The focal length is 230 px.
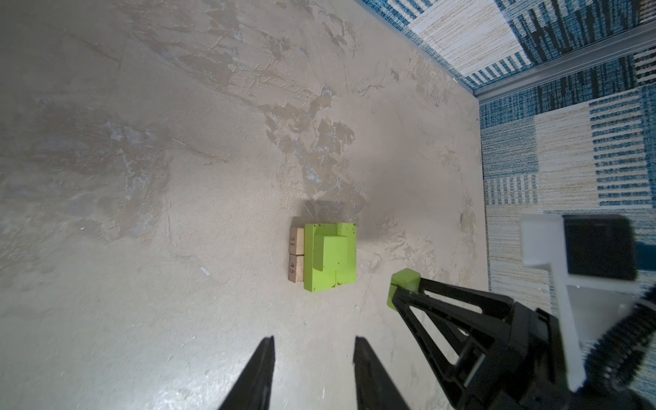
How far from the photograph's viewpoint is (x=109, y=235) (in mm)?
156

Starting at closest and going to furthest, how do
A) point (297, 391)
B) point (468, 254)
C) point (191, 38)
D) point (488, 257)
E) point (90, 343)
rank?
point (90, 343)
point (191, 38)
point (297, 391)
point (468, 254)
point (488, 257)

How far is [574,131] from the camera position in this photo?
0.50 meters

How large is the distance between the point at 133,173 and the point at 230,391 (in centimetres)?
16.3

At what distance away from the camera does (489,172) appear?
0.62 meters

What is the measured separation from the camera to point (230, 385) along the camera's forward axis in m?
0.20

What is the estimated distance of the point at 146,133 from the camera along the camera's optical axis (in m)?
0.17

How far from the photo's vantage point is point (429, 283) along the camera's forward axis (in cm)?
22.1

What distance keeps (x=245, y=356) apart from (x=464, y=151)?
0.57 meters

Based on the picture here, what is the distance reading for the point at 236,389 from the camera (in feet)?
0.21

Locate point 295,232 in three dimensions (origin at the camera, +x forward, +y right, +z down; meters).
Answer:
(0.230, -0.020, 0.032)

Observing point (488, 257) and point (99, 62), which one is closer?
point (99, 62)

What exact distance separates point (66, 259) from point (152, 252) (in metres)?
0.04

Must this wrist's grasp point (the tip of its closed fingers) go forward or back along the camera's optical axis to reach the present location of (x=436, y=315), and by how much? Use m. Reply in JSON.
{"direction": "forward", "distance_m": 0.085}

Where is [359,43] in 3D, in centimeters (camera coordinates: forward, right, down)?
(32.7, 6.4, -20.7)

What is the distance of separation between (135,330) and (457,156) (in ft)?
1.91

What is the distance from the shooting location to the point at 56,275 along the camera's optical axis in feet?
0.46

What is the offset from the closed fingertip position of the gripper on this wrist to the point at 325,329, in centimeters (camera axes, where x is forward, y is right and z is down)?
(16.5, 1.2, 8.8)

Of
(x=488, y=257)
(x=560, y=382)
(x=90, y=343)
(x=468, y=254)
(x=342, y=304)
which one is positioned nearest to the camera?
(x=560, y=382)

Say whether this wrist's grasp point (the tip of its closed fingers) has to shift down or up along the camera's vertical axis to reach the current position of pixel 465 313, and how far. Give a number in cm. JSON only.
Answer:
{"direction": "down", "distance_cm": 2.7}

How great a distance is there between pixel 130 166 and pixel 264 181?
103 millimetres

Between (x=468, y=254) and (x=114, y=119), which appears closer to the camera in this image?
(x=114, y=119)

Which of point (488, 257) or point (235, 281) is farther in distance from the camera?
point (488, 257)

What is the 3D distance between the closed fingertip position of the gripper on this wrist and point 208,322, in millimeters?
136

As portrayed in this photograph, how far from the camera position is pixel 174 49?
0.611ft

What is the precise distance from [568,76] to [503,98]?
0.374 ft

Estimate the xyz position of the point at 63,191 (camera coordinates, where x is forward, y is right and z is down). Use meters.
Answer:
(0.144, -0.158, -0.004)
